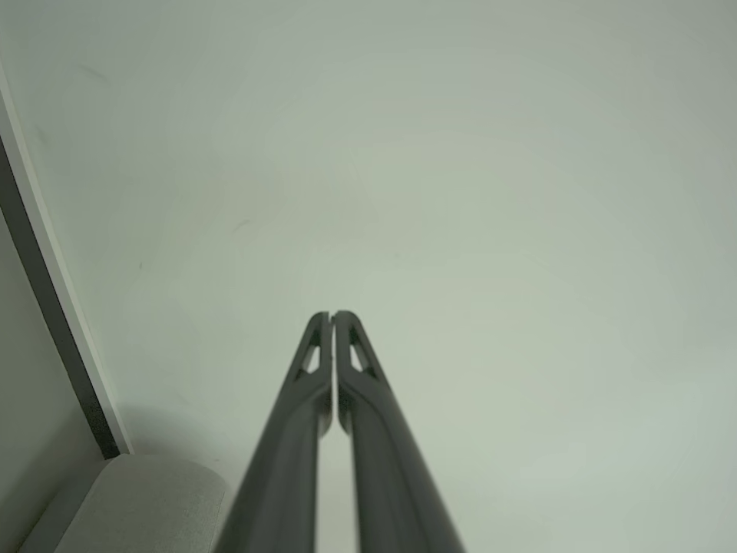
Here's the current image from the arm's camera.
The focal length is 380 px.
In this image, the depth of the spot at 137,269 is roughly 57.5 centimeters.
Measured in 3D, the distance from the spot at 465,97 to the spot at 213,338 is 54.7 centimeters.
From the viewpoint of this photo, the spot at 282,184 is 54.3 centimeters away.
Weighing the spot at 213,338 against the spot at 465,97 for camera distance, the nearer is the spot at 465,97.
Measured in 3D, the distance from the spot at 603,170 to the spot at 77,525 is 96.8 centimeters.
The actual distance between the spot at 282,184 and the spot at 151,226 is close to 21.7 centimeters.
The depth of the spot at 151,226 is 54.8 centimeters.
